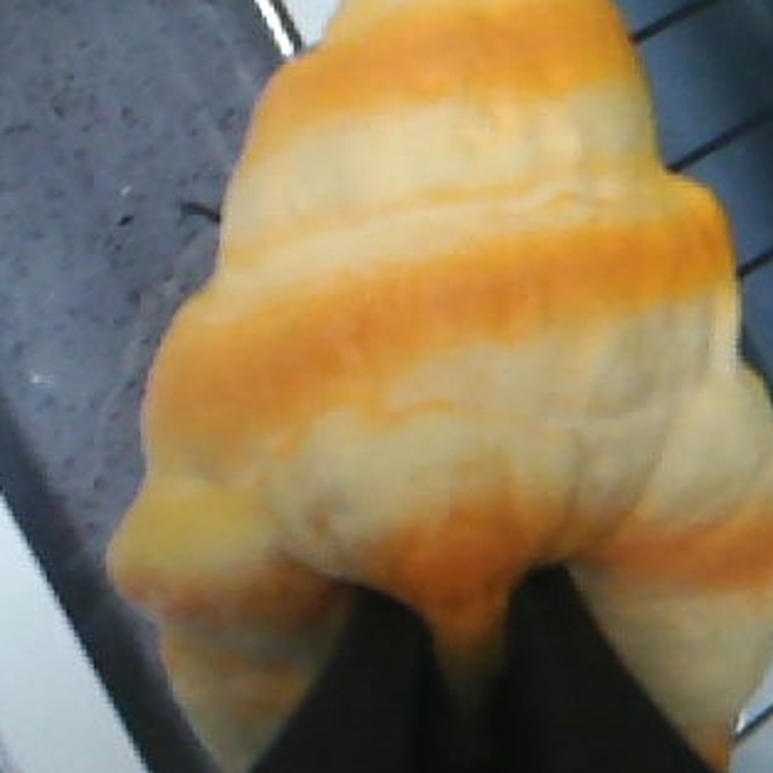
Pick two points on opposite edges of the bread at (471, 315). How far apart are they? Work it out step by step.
Physical size ≈ 5.9 cm
Edges: (176, 319), (737, 313)
Size in pixels = √((737 − 176)² + (319 − 313)²) = 561 px
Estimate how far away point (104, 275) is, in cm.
25.5
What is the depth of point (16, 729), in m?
0.214
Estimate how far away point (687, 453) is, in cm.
12.0
